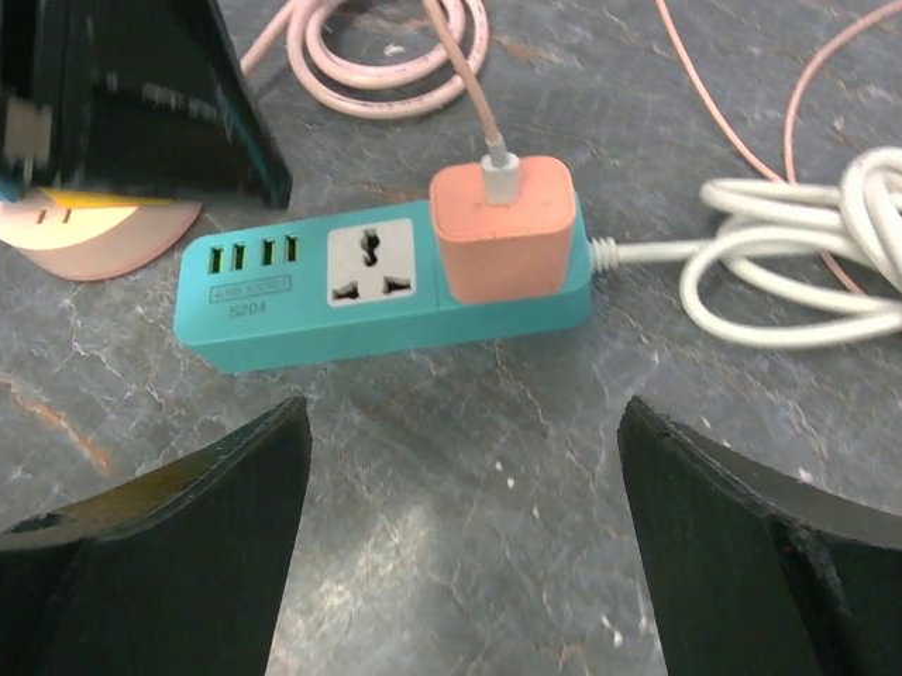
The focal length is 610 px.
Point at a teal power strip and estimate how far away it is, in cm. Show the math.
Pixel: (317, 289)
Opposite edges: (371, 211), (390, 353)
Apparent span = sqrt((390 - 371)^2 + (353 - 211)^2) = 143 px
True span ≈ 5.7 cm
Distance from the camera = focal length * true span / apparent span = 610 * 5.7 / 143 = 24.3 cm
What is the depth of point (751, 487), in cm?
9.0
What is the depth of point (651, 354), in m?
0.231
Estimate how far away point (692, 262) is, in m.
0.224
